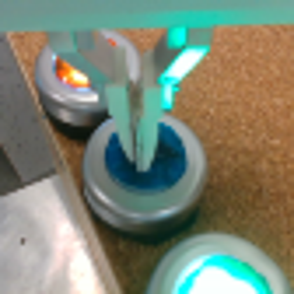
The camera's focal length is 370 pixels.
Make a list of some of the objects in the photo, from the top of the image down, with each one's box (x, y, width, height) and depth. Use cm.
1. round silver metal tin: [35, 32, 105, 94]; 21.6 cm
2. round silver metal tin: [84, 116, 122, 122]; 18.0 cm
3. round silver metal tin: [147, 231, 143, 63]; 17.1 cm

